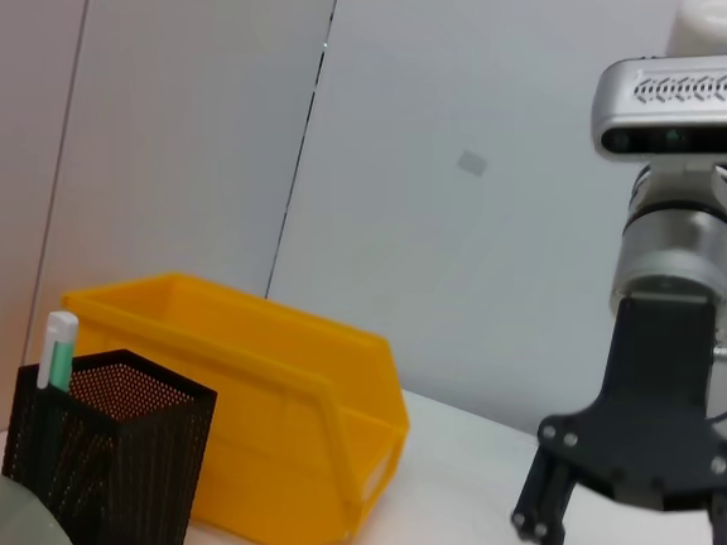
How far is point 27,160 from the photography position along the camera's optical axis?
0.486 metres

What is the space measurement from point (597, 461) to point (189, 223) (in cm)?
48.2

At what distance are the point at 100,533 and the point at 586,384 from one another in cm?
60.9

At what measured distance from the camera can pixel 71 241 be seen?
54.8 cm

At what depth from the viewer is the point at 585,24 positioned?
81.0 centimetres

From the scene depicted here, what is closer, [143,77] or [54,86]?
[54,86]

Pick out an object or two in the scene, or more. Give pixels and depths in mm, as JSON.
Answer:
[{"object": "pen holder", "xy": [106, 480], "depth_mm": 350}, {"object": "yellow bin", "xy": [265, 415], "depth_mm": 454}]

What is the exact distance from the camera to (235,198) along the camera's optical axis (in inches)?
30.50

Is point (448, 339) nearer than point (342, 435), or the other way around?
point (342, 435)

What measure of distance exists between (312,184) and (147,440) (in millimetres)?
565

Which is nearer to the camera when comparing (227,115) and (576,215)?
(227,115)

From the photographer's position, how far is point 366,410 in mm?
572

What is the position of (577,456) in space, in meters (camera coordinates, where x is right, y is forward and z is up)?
(0.085, 0.311, -0.074)

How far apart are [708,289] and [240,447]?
27.3 cm

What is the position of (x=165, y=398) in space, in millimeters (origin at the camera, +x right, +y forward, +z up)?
(-109, 423, -70)

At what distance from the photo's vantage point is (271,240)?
0.897 meters

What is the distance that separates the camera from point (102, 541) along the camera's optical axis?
14.18 inches

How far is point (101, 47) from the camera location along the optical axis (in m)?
0.522
